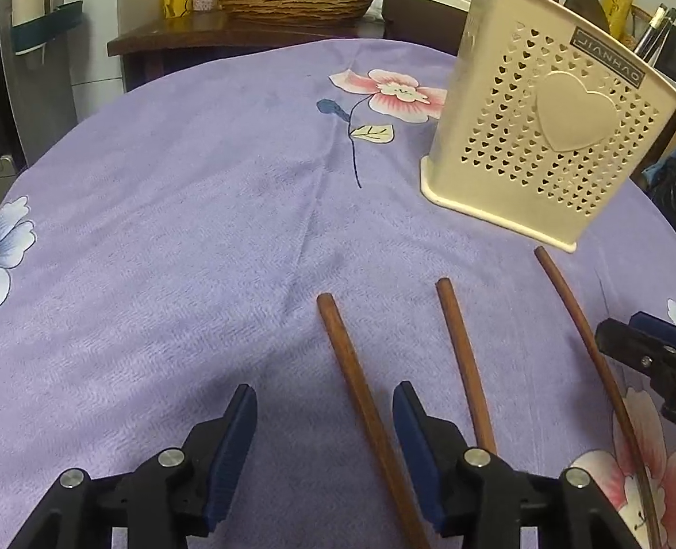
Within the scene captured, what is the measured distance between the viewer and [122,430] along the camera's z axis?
10.4cm

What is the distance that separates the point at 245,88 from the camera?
301 millimetres

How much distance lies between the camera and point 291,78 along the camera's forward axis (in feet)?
1.088

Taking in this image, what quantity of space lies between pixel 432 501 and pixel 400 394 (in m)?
0.042

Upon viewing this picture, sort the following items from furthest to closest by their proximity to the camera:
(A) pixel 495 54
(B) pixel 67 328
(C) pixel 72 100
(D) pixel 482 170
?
(C) pixel 72 100 → (D) pixel 482 170 → (A) pixel 495 54 → (B) pixel 67 328

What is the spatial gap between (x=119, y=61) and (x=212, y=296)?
840 mm

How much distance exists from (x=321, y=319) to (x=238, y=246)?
0.188 feet

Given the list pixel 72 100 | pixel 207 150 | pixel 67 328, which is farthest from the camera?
pixel 72 100

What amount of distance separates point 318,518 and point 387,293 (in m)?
0.105

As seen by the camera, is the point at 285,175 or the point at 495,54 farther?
the point at 285,175

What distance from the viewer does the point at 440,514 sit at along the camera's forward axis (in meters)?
0.058

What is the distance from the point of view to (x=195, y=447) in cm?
7.6

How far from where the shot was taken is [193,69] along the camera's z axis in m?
0.333

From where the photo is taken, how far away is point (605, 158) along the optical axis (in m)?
0.166

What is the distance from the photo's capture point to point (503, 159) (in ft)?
0.634

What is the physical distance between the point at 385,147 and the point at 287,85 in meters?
0.138

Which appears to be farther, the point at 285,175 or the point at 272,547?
the point at 285,175

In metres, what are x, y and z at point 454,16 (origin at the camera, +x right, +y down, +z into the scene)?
(0.227, -0.501, 0.518)

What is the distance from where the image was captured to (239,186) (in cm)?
20.0

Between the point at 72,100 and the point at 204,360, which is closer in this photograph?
the point at 204,360

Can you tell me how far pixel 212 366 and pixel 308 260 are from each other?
0.230 ft

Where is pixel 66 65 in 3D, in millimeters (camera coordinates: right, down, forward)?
(-661, -543, 563)

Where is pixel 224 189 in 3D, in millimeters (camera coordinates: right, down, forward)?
(-67, -51, 197)
